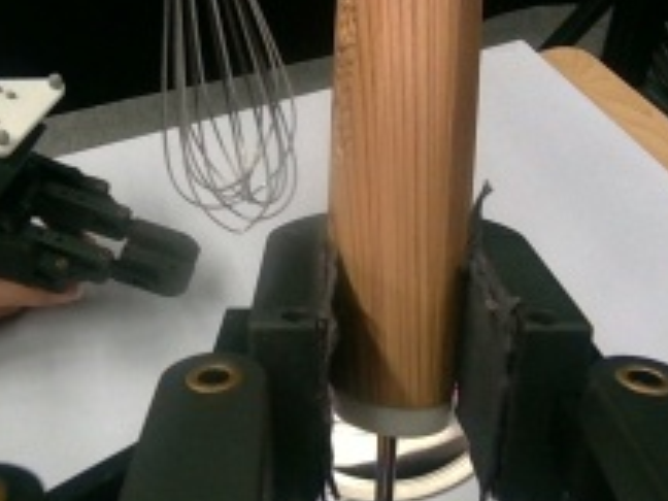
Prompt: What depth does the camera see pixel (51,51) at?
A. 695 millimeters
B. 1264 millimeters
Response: B

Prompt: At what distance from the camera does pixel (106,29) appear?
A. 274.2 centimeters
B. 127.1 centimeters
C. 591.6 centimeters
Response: B

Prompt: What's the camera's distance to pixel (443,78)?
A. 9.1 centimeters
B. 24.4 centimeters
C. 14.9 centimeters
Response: A

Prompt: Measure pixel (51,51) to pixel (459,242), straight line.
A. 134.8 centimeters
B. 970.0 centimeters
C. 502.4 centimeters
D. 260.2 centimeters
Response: A

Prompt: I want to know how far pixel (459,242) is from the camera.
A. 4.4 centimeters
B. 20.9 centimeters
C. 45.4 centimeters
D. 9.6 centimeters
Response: D

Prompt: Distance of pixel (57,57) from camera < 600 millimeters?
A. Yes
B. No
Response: B

